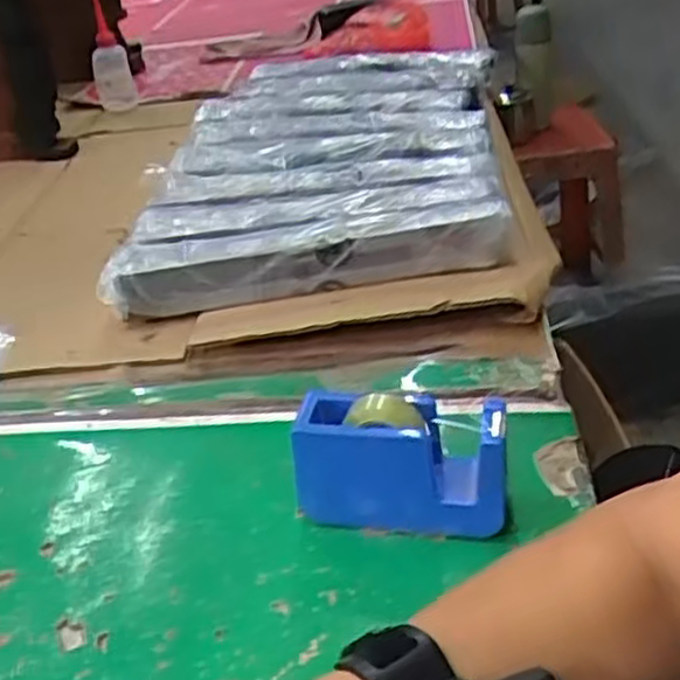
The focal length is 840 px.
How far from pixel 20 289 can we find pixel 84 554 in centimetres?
44.8

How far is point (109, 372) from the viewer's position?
2.373 feet

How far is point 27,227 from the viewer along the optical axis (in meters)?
0.979

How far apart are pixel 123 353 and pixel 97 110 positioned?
743 millimetres

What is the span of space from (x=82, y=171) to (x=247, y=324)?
487mm

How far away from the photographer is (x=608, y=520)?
39.8 centimetres

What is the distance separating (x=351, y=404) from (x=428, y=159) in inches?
17.95

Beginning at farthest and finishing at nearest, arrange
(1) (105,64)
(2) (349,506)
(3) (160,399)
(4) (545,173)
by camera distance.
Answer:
(4) (545,173) > (1) (105,64) > (3) (160,399) > (2) (349,506)

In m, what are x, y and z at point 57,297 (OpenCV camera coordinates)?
(-0.311, -0.047, 0.920)

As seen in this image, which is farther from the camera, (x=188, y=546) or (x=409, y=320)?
(x=409, y=320)

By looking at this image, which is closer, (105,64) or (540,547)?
(540,547)

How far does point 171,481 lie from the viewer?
1.991 feet

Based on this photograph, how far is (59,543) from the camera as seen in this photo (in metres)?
0.561

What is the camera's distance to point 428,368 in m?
0.687

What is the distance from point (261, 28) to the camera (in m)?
1.696

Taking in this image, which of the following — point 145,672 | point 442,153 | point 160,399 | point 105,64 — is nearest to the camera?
point 145,672

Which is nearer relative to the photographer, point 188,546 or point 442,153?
point 188,546

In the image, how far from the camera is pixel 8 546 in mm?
565

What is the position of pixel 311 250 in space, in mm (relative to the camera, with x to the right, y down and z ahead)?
(-26, -81, 762)

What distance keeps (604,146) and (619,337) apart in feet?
1.357

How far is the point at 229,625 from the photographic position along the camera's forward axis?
0.491 meters

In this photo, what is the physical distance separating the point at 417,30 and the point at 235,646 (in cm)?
124.3

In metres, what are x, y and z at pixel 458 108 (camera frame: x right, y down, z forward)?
(0.151, -0.296, 1.074)
